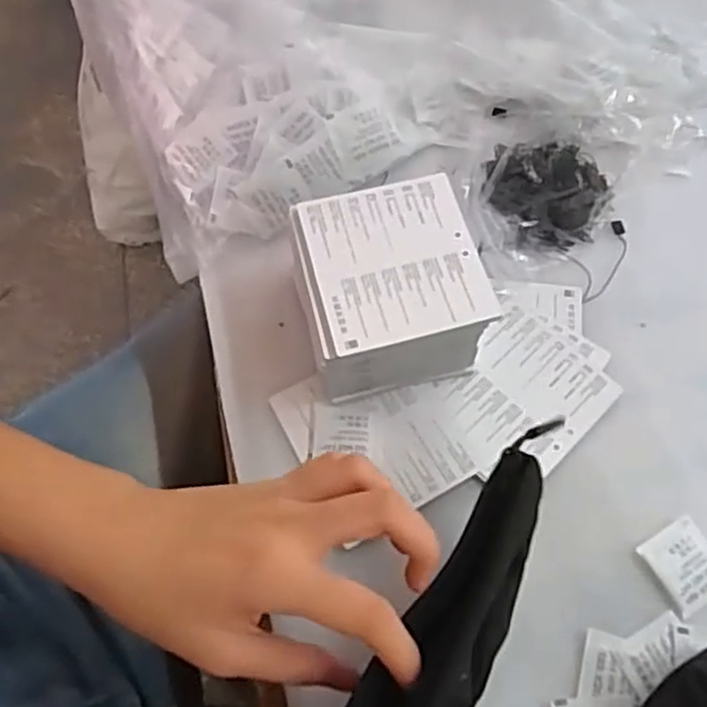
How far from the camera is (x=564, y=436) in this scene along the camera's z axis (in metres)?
0.423

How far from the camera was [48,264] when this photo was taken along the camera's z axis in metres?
1.348

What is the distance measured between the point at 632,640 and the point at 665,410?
133mm

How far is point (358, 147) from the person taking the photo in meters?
0.468

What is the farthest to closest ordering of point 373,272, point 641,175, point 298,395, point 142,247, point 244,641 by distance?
point 142,247
point 641,175
point 298,395
point 373,272
point 244,641

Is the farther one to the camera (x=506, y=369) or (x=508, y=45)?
(x=508, y=45)

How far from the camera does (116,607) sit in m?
0.312

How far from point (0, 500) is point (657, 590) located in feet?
1.065

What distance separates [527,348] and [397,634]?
215 mm

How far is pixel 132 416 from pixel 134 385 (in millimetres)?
23

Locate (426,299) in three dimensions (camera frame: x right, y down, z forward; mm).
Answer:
(40, -31, 387)

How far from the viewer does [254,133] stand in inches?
18.04

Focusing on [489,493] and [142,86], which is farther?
[142,86]

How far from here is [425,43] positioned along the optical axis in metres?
0.462

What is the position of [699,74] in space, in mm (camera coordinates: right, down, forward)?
(264, -213, 519)

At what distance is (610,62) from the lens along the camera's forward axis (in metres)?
0.503

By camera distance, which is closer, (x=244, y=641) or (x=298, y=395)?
(x=244, y=641)

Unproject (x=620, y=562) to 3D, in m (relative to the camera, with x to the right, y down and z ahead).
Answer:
(0.146, 0.112, 0.397)

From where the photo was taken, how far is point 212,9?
0.479 metres

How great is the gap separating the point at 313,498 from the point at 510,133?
12.42 inches

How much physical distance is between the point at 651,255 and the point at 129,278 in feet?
3.453

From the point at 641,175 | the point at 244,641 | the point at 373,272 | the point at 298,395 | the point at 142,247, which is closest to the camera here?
the point at 244,641

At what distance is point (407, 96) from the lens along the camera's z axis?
1.633ft
